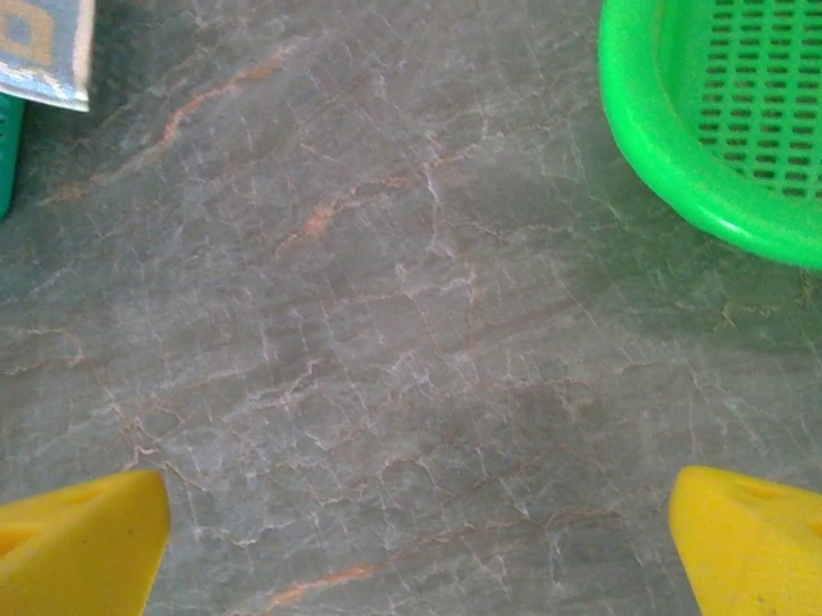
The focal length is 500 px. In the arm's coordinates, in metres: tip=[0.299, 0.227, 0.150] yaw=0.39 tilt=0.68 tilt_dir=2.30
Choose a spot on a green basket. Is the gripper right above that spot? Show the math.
Green basket: pixel (712, 93)
Going straight down, the gripper lands at: (496, 437)
Error right in the image ≈ 0.100 m
Error up in the image ≈ 0.148 m
Image right, in the arm's axes = (cos(yaw), sin(yaw)) = (cos(0.39), sin(0.39)) = (0.925, 0.380)
Image up, in the arm's axes = (-sin(yaw), cos(yaw)) = (-0.380, 0.925)
Move = error right × image right + error up × image up = 0.100 × (0.925, 0.380) + 0.148 × (-0.380, 0.925) = (0.036, 0.175) m
New position = tip + move = (0.299, 0.227) + (0.036, 0.175) = (0.335, 0.402) m
Length of the move = √(0.036² + 0.175²) = 0.179 m
Lined up (within 0.02 m)? 0.179 ≥ 0.02, so no
